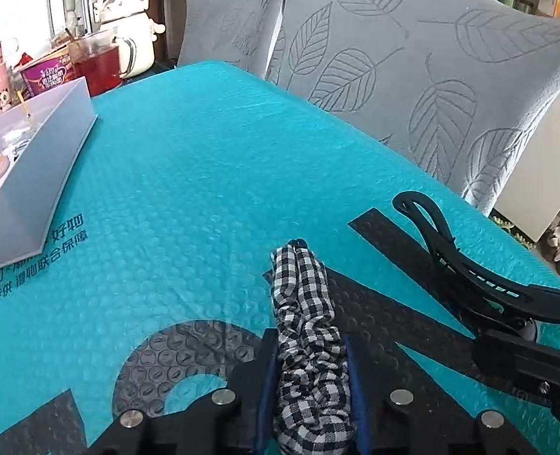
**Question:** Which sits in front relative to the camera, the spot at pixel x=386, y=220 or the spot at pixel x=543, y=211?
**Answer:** the spot at pixel x=386, y=220

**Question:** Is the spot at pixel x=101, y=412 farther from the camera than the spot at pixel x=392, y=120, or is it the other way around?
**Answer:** the spot at pixel x=392, y=120

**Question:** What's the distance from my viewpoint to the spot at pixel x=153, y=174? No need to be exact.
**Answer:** 213 millimetres

